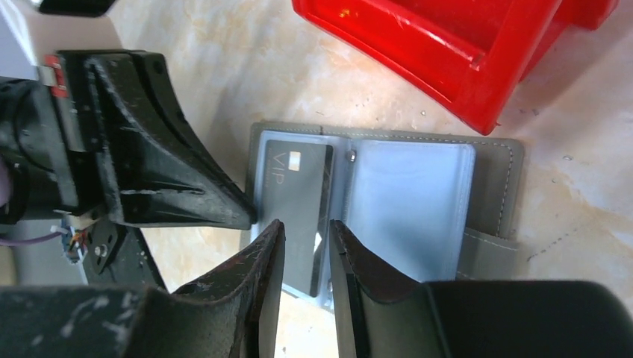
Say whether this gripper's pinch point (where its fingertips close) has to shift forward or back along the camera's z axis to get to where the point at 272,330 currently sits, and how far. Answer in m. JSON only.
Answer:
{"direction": "back", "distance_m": 0.046}

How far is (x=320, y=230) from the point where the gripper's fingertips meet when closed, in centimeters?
3.0

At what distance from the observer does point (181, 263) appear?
0.276m

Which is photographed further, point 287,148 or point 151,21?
point 151,21

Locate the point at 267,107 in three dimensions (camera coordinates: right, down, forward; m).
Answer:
(-0.034, -0.051, 0.222)

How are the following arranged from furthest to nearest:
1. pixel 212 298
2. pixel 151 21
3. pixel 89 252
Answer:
pixel 89 252, pixel 151 21, pixel 212 298

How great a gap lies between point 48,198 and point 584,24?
0.438 meters

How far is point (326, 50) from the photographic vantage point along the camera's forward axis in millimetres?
195

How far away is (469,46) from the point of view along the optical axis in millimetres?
105

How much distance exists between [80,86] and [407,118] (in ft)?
0.545

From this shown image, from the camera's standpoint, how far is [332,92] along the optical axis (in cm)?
19.1

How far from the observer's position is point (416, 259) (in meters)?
0.136

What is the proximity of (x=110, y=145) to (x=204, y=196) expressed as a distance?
58 millimetres

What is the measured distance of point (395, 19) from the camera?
122 millimetres

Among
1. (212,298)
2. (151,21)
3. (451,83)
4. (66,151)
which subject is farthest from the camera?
(151,21)

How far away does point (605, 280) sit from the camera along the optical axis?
0.116 m

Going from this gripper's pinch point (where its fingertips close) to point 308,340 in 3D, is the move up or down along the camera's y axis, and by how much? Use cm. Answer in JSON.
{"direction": "down", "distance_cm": 7.5}

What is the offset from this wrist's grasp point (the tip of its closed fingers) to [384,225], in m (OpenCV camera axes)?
(0.036, 0.000, 0.002)

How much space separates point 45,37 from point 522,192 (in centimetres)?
23.5

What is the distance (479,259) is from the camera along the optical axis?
140 mm

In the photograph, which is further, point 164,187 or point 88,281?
point 88,281

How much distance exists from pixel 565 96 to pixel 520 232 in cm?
5.7

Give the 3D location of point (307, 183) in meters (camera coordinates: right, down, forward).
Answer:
(-0.005, 0.001, 0.182)

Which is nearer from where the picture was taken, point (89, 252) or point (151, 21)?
point (151, 21)

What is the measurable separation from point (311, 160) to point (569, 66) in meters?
0.121

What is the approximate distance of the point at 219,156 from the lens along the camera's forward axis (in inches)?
9.88

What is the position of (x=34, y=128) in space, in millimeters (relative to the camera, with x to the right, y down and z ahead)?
(-162, -30, 183)
